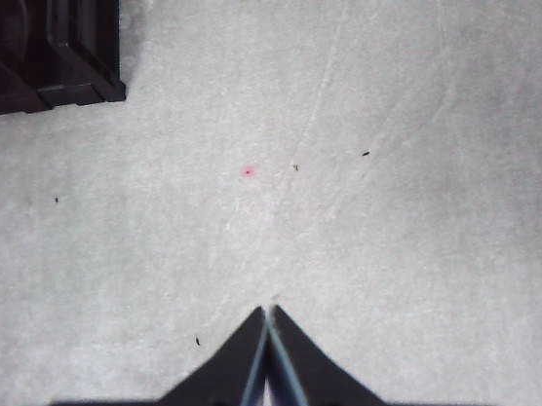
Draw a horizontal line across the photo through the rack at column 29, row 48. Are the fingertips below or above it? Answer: below
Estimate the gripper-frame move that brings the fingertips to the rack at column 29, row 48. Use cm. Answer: left 20.2, then up 8.3, then forward 28.9
